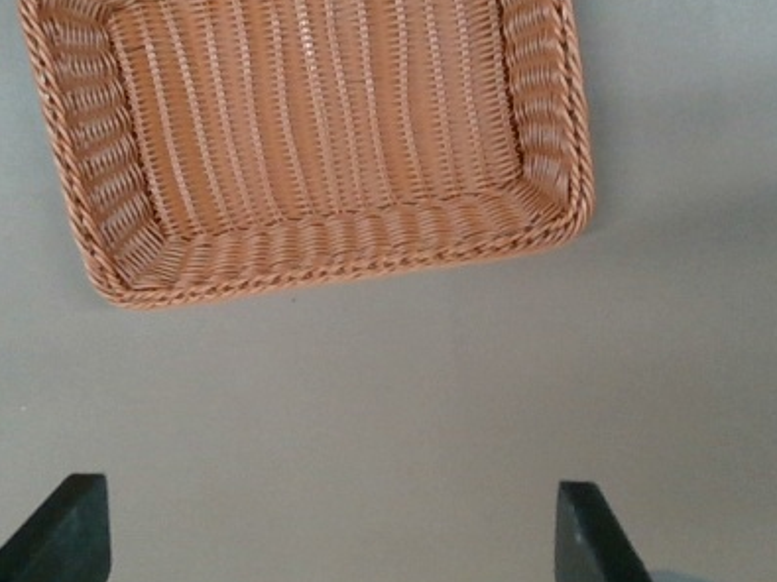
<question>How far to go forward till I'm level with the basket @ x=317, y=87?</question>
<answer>The basket @ x=317, y=87 is 391mm ahead.</answer>
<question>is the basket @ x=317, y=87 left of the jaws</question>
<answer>Yes</answer>
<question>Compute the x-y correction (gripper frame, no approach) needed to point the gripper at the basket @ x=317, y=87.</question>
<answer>You'd move 36mm left and 133mm up.</answer>
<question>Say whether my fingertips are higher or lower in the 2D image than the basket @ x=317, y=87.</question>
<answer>In the 2D image, the fingertips appear lower than the basket @ x=317, y=87.</answer>
